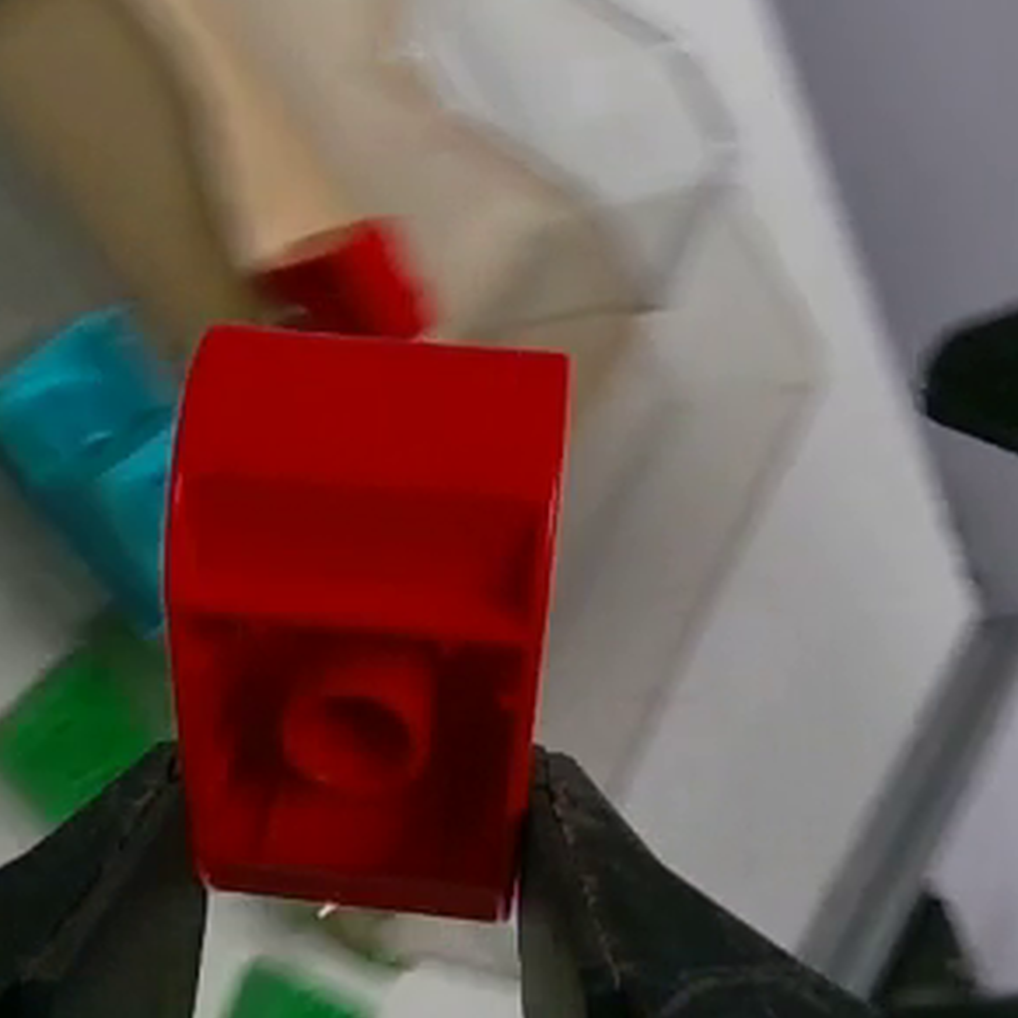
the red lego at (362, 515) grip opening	3 cm
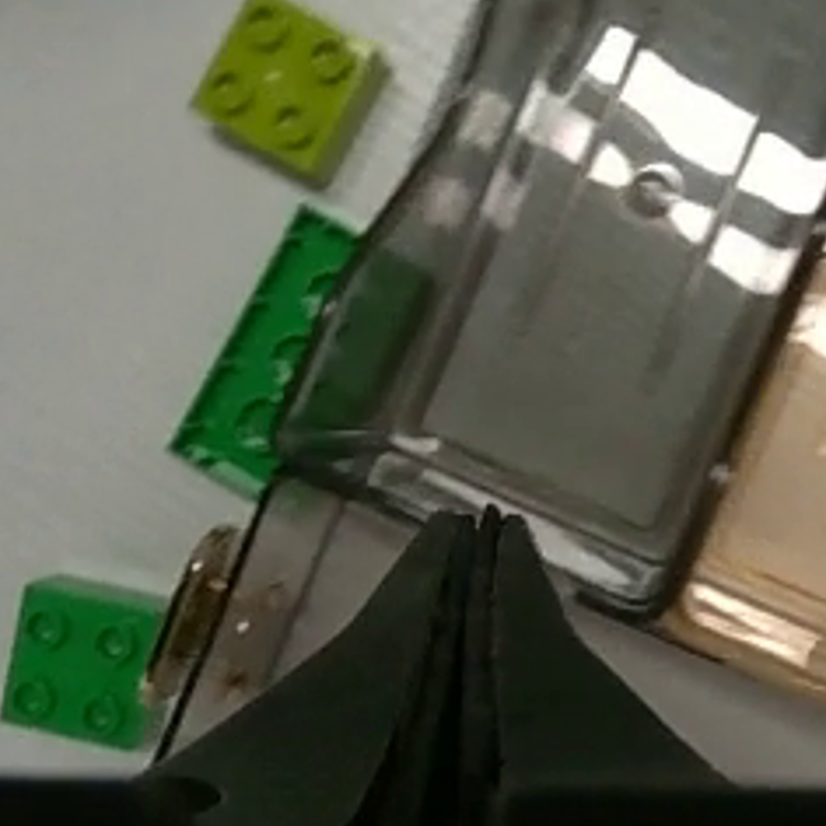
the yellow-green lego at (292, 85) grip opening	3 cm
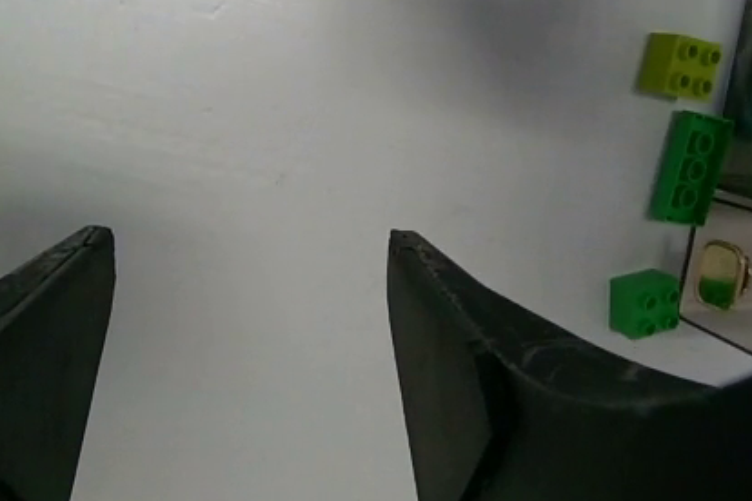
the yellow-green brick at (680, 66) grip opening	4 cm
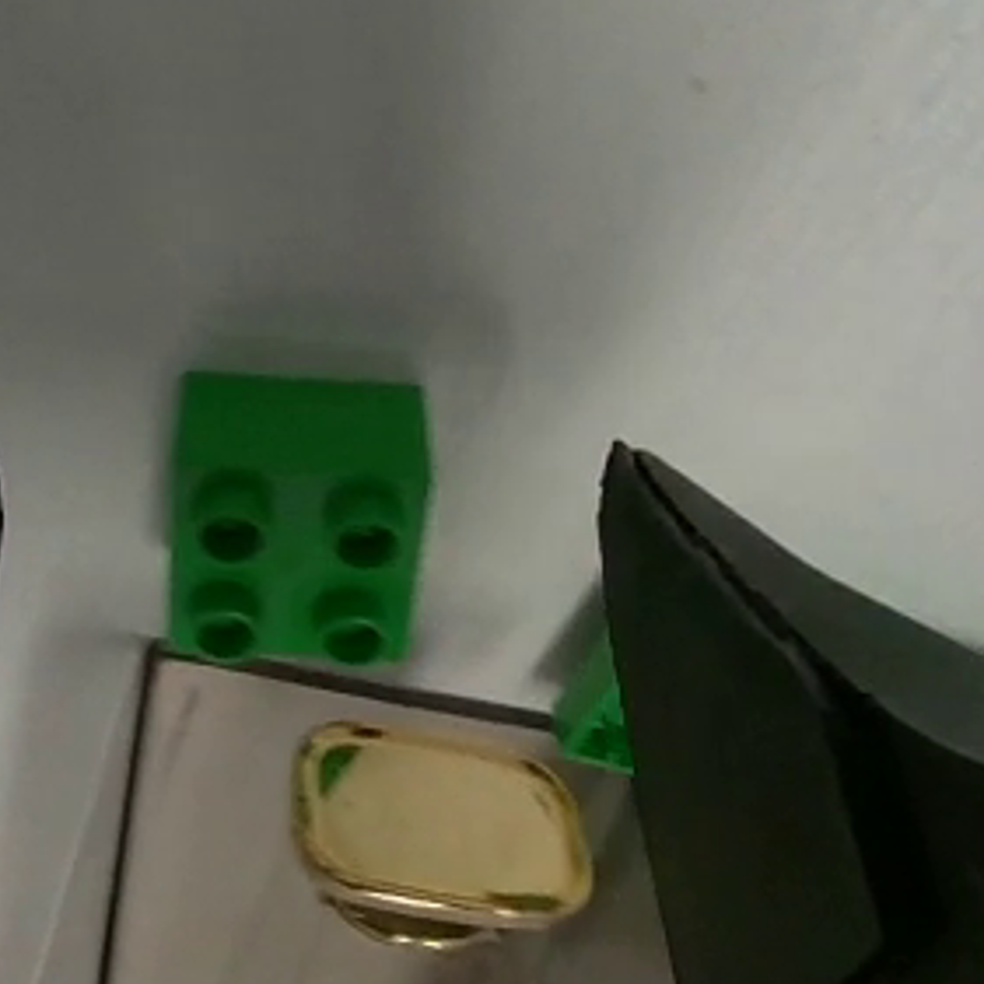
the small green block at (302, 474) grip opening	3 cm
